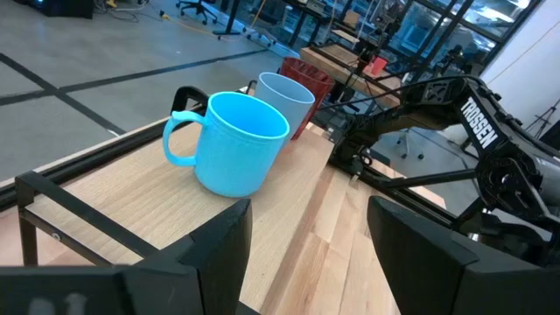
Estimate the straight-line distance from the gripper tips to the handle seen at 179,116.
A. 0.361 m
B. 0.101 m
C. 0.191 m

C.

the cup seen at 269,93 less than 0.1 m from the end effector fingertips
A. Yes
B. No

B.

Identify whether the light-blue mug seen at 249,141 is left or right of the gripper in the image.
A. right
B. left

B.

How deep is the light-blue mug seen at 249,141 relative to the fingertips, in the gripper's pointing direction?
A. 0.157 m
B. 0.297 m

A.

